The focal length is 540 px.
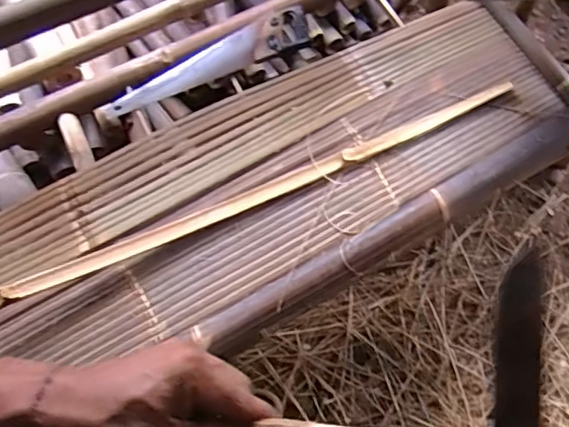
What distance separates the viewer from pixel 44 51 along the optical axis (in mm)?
1169

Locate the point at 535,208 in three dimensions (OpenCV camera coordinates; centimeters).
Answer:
(65.3, -1.0, 135.1)

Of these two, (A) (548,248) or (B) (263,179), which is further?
(A) (548,248)

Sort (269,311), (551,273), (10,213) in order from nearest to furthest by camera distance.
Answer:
(269,311) → (10,213) → (551,273)

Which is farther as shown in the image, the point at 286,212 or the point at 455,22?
the point at 455,22

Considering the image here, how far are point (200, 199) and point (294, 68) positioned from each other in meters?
0.380

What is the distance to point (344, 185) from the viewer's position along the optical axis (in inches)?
43.49

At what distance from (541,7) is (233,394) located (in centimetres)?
164.7

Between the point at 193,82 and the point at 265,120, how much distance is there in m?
0.217

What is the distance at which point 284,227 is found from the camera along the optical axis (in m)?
1.097

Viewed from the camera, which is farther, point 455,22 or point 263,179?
point 455,22

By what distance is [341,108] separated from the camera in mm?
1175

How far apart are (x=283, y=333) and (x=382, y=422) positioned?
11.74 inches

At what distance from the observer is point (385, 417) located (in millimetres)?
1242

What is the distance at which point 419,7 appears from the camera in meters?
1.617

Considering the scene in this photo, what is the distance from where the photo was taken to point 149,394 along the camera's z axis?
13.12 inches

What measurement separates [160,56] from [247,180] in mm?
393

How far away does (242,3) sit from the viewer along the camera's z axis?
1.316 m

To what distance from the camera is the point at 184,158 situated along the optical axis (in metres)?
1.180

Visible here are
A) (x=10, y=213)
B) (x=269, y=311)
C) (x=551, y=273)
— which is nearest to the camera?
(x=269, y=311)

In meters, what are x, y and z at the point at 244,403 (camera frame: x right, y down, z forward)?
(-0.024, 0.118, 0.364)

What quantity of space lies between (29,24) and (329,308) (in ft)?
2.847

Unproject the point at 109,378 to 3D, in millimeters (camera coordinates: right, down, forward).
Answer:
(-99, 93, 342)
